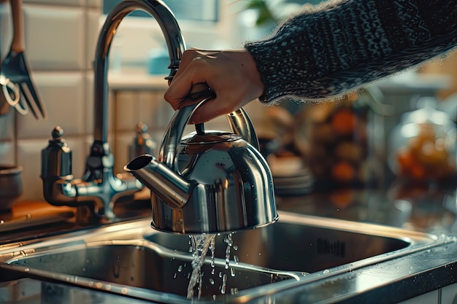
Width-wise, the kettle located at <207, 178> comes in at 0.7 feet.
The real-world length of the kettle spout located at <160, 180> comes to approximately 0.3 feet.
Taking depth into account, the kettle handle located at <184, 117> and the kettle located at <207, 178> are 0.3 feet apart.
